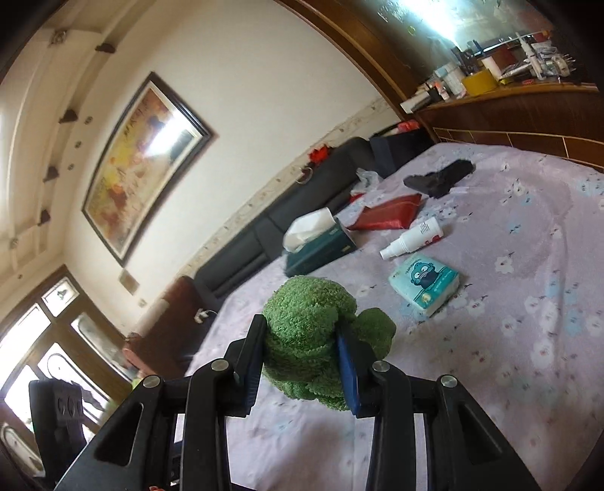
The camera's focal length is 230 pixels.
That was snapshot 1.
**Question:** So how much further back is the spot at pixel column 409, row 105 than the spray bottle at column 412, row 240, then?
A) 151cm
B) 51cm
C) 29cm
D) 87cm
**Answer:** B)

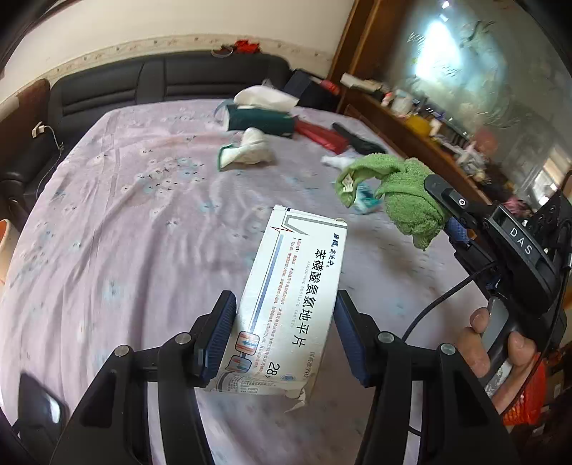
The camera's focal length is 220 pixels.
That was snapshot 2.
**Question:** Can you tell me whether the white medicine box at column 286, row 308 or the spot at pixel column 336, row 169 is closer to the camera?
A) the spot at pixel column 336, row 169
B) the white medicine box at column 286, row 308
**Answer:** B)

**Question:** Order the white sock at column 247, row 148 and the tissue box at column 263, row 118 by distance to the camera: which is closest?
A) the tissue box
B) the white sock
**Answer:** B)

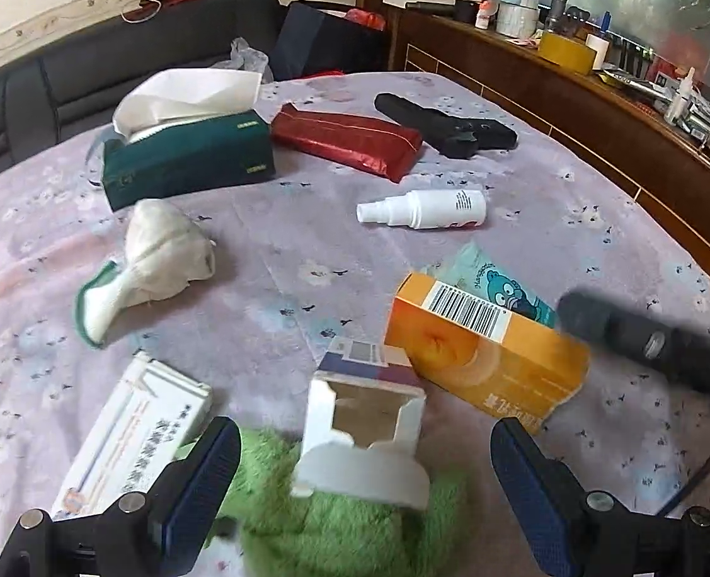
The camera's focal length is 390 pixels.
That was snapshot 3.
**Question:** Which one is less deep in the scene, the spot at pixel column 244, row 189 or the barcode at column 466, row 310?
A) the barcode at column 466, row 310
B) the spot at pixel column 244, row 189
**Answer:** A)

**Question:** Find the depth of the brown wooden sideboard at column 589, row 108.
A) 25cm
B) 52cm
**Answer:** B)

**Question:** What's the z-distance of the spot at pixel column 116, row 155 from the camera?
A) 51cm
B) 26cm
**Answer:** B)

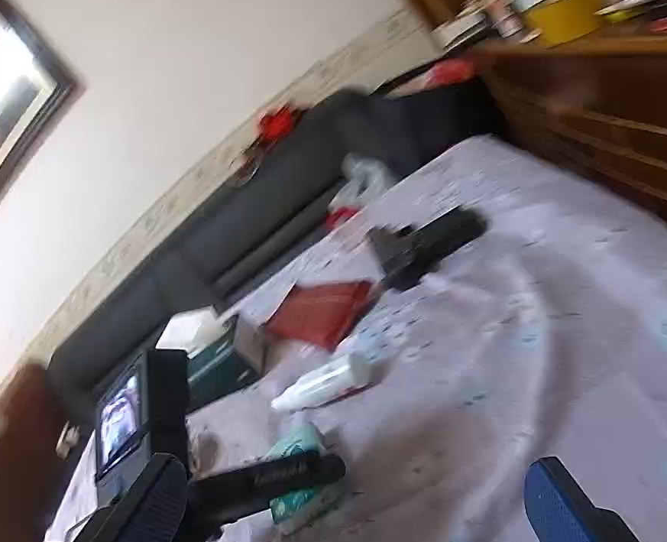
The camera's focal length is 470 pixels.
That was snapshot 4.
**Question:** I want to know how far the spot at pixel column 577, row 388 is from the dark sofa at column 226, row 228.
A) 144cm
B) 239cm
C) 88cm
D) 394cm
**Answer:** A)

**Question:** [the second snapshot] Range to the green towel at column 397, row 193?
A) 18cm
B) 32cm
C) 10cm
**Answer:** A)

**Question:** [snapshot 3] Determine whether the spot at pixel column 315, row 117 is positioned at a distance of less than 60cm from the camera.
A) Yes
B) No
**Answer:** A)

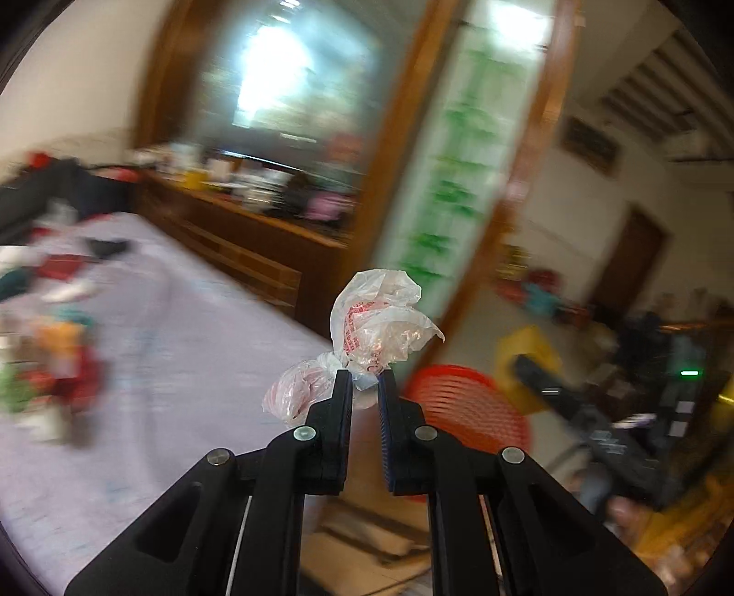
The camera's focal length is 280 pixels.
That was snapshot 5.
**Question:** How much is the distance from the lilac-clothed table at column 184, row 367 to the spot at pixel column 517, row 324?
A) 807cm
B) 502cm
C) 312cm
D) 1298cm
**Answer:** C)

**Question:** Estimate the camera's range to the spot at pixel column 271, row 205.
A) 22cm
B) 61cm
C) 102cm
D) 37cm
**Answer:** B)

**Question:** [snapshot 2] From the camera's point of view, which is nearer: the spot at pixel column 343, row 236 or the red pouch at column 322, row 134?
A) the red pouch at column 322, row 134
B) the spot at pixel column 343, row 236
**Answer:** B)

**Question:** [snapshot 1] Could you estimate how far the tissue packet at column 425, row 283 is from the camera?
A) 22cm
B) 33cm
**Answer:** A)

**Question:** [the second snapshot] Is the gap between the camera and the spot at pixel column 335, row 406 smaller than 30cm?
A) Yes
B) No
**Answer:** A)

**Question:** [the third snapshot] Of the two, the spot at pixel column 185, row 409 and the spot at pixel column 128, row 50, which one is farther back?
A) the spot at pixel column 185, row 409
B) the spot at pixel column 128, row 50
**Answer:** B)

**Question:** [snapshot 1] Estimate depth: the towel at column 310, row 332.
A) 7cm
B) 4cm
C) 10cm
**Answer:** C)

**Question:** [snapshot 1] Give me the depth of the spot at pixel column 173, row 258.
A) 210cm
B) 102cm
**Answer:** A)

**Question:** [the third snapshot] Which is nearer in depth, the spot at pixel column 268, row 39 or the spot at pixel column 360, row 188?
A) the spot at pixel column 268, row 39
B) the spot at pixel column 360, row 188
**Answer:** B)

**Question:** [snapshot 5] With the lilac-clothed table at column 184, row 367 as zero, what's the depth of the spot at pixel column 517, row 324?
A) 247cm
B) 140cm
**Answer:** A)

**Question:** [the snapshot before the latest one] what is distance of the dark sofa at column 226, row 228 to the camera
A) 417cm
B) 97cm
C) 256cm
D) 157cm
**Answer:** D)

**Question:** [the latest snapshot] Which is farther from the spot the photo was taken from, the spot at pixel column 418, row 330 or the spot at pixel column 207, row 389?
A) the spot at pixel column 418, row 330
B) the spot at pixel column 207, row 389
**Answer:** B)

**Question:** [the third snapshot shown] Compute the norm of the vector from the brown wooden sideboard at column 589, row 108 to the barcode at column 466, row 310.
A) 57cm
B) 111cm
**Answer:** A)

